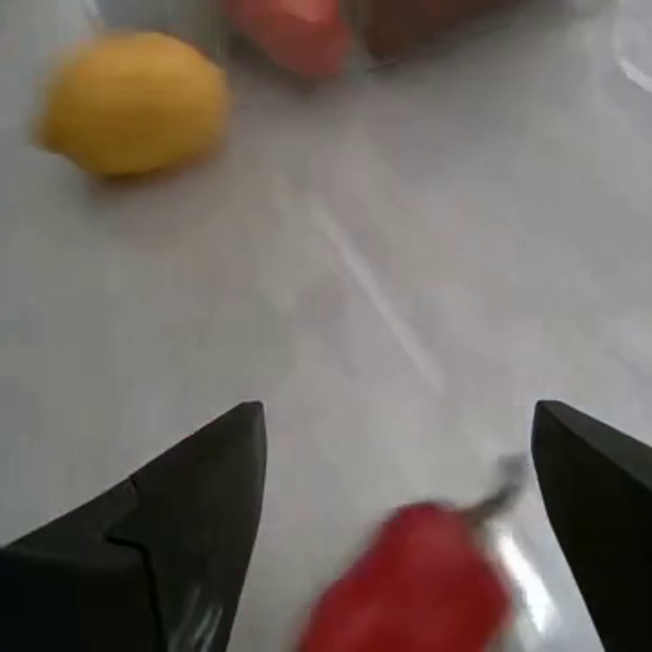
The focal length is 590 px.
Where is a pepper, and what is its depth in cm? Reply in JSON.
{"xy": [417, 600], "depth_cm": 14.2}
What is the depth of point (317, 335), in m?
0.210
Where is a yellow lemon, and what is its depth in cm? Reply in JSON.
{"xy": [140, 98], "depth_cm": 23.0}
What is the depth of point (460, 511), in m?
0.170
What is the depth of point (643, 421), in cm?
17.6
